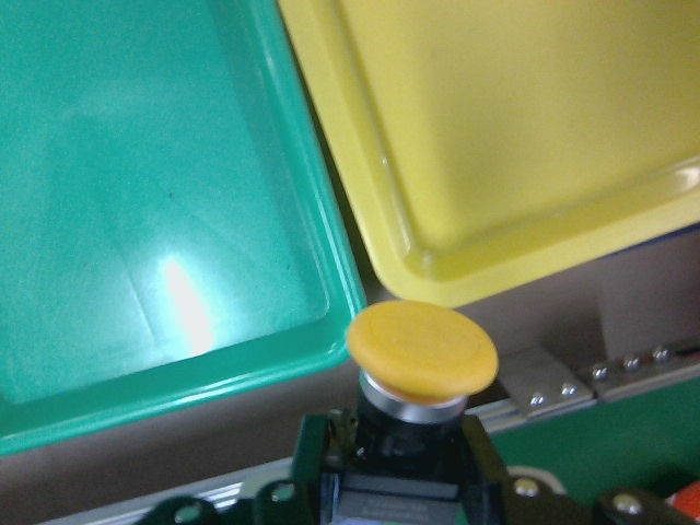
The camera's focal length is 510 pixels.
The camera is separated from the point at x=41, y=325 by 0.298 metres.
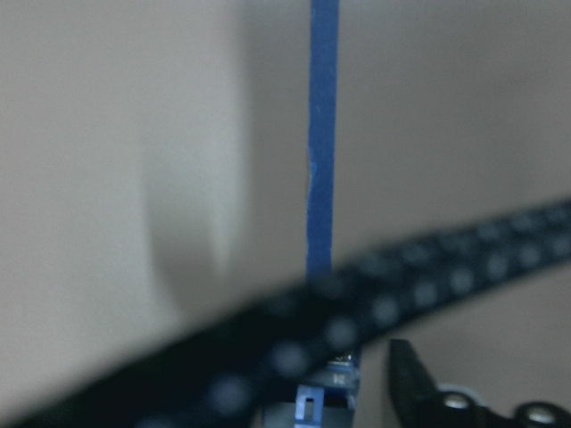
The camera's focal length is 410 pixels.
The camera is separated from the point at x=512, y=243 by 0.163 metres.
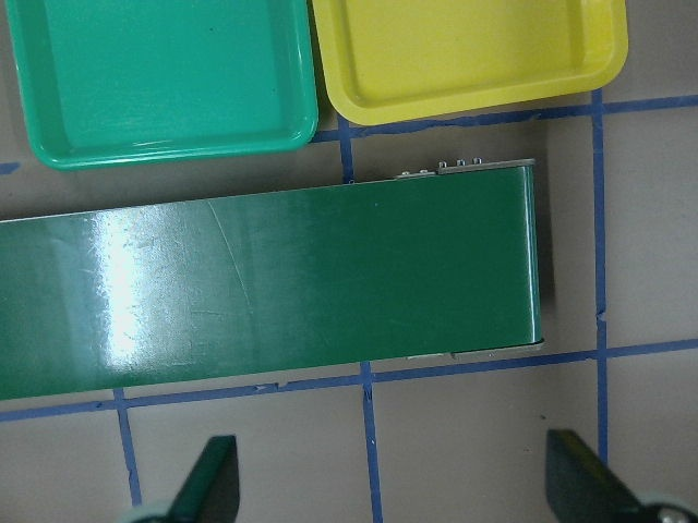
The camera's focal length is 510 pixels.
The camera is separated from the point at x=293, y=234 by 0.412 metres.
